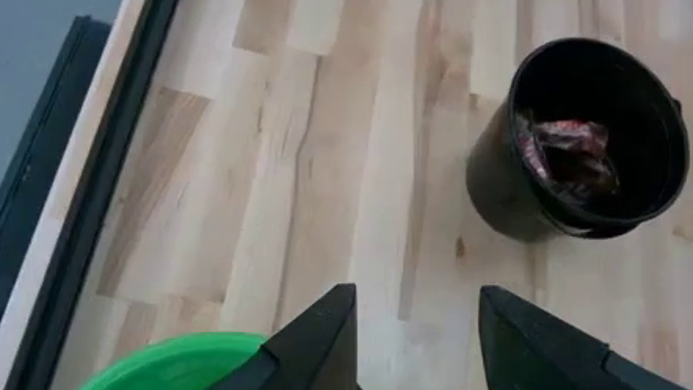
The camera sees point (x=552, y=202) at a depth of 33 cm.
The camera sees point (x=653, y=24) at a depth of 56 cm.
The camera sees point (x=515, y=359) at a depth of 8 cm.
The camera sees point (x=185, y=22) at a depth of 45 cm.
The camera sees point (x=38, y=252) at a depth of 36 cm.
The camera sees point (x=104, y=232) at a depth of 38 cm.
